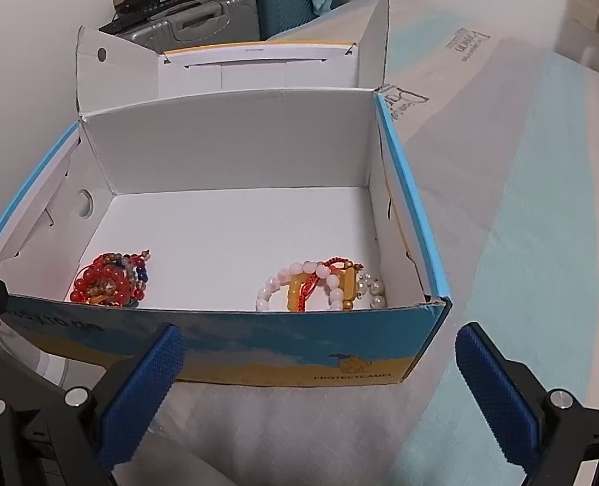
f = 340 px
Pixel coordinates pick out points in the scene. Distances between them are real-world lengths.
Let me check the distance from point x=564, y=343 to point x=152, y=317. 32.9 cm
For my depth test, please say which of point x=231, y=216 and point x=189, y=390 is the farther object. Point x=231, y=216
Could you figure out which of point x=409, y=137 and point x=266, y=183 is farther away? Point x=409, y=137
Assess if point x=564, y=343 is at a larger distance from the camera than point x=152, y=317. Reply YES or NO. YES
